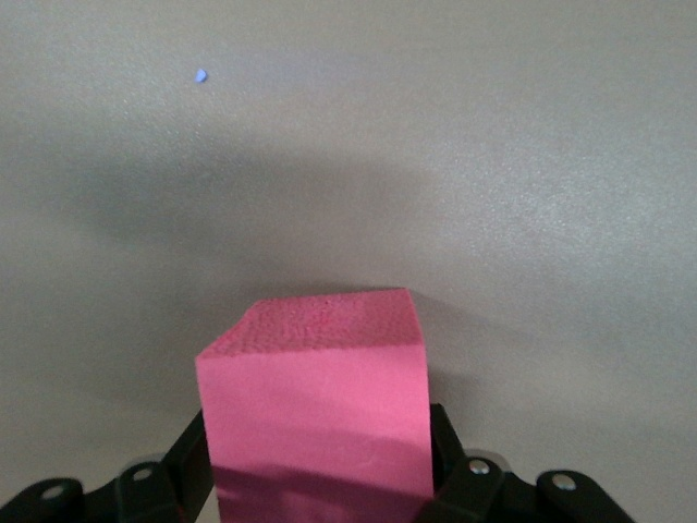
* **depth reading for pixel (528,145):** 15.2 centimeters
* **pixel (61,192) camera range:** 16.8 centimeters
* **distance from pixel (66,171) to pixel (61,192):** 0.9 centimeters
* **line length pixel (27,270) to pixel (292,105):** 13.0 centimeters
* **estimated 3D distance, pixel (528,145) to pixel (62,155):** 17.9 centimeters
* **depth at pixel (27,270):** 17.4 centimeters
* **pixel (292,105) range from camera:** 15.6 centimeters
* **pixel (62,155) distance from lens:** 16.5 centimeters
